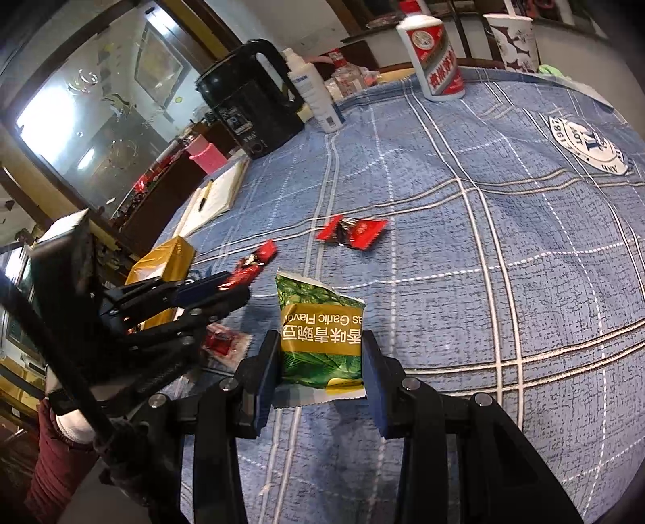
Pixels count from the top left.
proximity winner point column 135, row 325 vs point column 364, row 131 ... Point column 135, row 325.
point column 481, row 388 z-depth ... 11 centimeters.
straight-line distance point column 135, row 325 to point column 460, row 362 ... 23 centimeters.
closer to viewer point column 296, row 423 vs point column 460, row 362 ... Point column 460, row 362.
point column 311, row 427 depth (from camera) ... 15 centimeters.
point column 302, row 61 depth estimate ... 29 centimeters.
est. distance point column 302, row 61 to point column 311, row 427 ... 46 centimeters.
